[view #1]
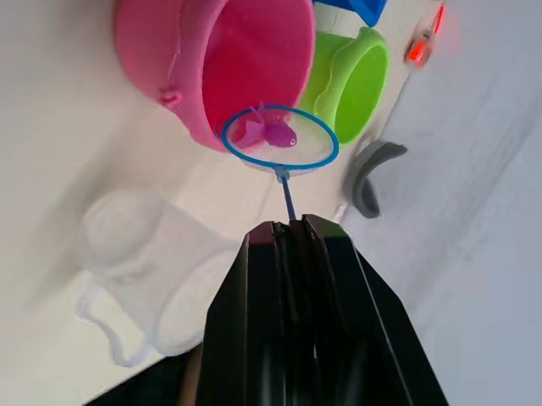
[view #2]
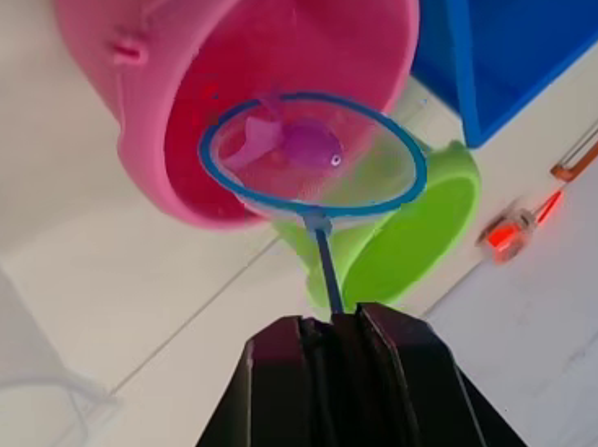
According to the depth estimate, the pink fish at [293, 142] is 0.201 meters from the camera.
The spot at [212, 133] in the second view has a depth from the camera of 0.186 meters.
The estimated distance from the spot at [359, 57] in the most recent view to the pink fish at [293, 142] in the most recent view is 0.053 meters.
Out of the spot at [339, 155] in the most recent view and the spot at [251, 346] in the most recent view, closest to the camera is the spot at [251, 346] in the most recent view.
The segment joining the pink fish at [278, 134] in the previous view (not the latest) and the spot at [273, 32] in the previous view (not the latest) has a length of 0.078 meters.
